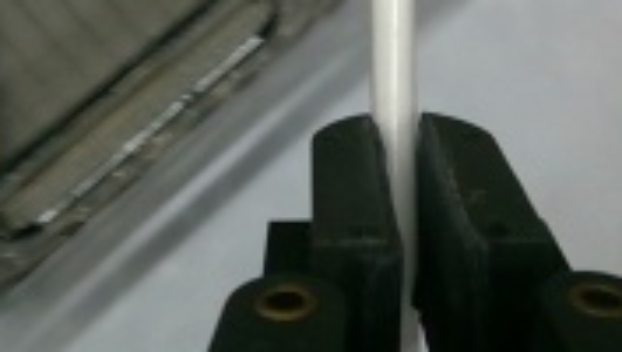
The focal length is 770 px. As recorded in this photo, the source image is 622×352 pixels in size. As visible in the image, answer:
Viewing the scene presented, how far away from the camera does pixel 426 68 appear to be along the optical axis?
229 millimetres

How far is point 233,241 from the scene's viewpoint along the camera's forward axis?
0.223 metres

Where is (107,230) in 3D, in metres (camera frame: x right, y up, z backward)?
(-0.058, -0.015, -0.222)

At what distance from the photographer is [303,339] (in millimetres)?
64

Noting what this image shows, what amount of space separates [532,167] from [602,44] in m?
0.045

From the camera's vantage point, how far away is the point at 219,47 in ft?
0.579

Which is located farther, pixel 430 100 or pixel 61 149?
pixel 430 100

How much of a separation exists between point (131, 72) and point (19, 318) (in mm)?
103

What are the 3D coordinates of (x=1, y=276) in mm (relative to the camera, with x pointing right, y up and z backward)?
(-78, -25, -198)

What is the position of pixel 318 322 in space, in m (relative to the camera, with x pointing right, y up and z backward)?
(0.001, -0.012, -0.066)

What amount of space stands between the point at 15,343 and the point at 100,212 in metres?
0.043

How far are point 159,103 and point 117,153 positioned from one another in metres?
0.017

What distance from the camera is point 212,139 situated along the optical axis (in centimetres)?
22.6

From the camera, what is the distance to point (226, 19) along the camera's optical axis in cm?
16.4

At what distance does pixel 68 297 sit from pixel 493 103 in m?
0.136

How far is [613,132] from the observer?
0.744 feet

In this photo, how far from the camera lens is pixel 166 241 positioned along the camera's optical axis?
0.729ft

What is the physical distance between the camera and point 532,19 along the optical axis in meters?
0.231

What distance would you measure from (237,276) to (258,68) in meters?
0.060
